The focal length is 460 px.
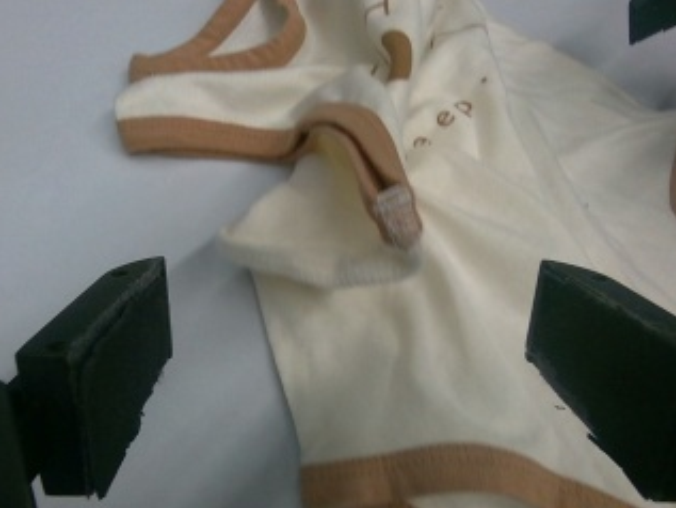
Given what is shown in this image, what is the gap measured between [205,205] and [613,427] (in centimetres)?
13.7

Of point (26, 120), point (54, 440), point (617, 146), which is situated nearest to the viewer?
point (54, 440)

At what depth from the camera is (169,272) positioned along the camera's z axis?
0.494 ft

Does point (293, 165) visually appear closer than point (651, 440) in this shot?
No

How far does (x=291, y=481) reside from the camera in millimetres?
127

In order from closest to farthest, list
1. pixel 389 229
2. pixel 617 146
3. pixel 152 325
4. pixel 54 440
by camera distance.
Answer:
pixel 54 440 → pixel 152 325 → pixel 389 229 → pixel 617 146

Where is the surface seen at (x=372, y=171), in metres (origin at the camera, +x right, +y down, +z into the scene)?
(0.010, -0.025, 0.139)

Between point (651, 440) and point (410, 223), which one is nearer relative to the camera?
point (651, 440)

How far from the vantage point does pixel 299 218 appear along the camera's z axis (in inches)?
6.16

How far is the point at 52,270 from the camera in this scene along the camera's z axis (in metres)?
0.141

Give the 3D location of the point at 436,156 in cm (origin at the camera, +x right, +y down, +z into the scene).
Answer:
(3.8, -3.8, 18.5)

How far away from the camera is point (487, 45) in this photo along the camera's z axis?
0.745 ft

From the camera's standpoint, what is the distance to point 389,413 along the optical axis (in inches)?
5.67

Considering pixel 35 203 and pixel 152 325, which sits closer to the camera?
pixel 152 325

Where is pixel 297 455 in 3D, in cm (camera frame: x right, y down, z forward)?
(-1.2, 5.8, 13.1)

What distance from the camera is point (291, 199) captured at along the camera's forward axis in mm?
161

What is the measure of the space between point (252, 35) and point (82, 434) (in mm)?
211

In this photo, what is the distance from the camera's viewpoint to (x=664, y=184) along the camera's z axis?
0.774 feet

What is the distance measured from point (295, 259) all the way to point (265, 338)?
0.027 m

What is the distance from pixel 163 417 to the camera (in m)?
0.127

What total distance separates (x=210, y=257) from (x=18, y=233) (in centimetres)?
6.2

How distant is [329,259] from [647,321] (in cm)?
8.7

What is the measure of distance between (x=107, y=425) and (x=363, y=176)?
0.314 feet
